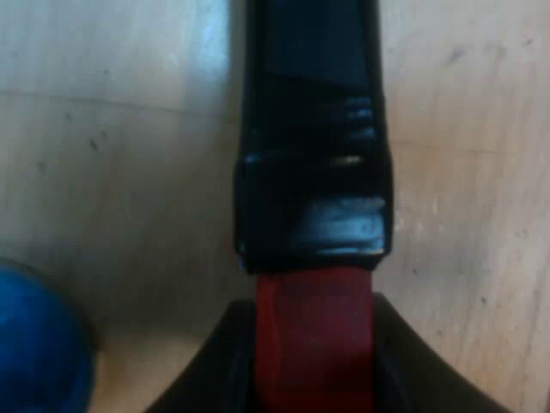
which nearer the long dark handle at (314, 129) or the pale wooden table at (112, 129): the long dark handle
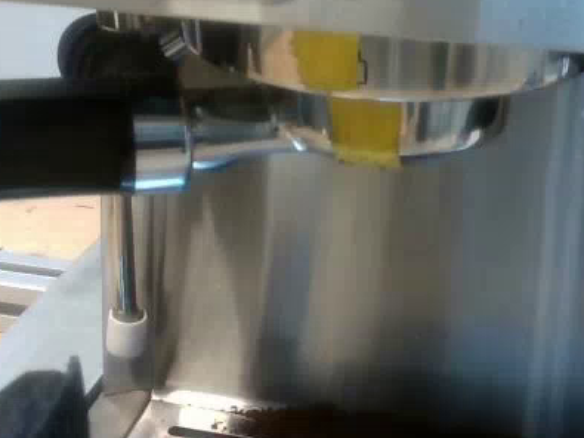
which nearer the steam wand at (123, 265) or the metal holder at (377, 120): the metal holder
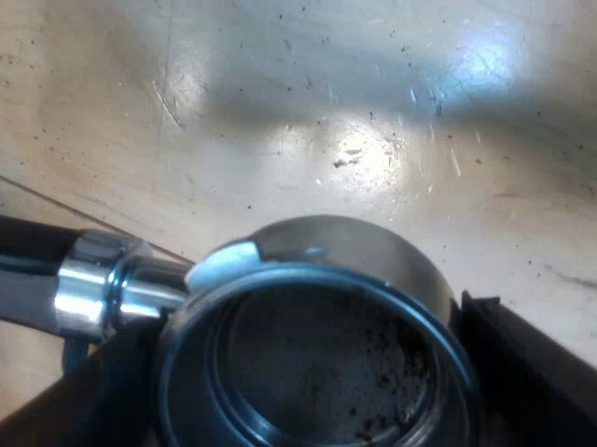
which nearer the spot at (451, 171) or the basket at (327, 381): the basket at (327, 381)
